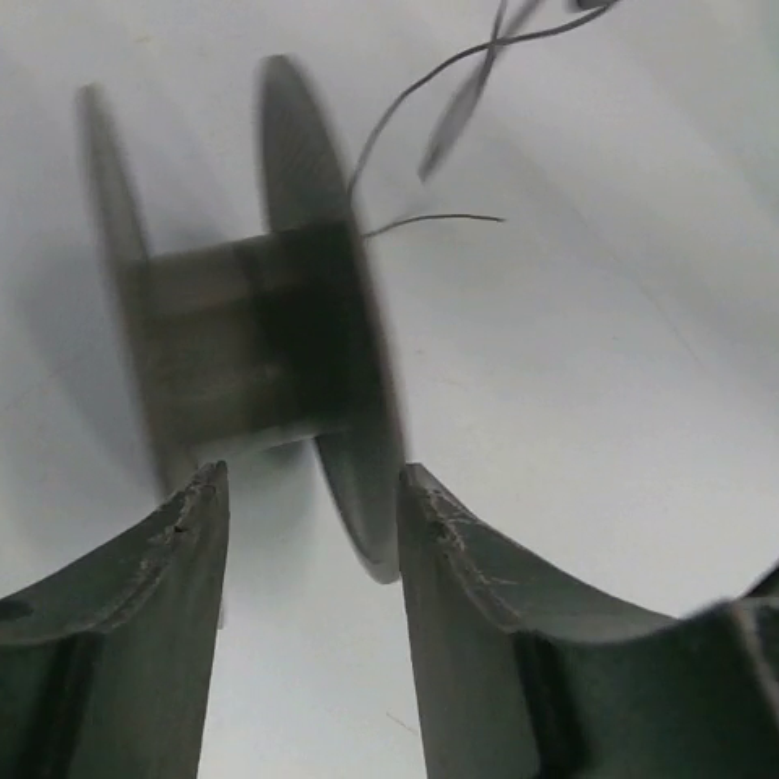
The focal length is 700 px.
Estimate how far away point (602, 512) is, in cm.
37.4
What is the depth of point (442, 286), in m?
0.393
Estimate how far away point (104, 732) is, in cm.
6.1
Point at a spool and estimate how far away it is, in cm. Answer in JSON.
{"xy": [250, 320], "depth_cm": 23.2}
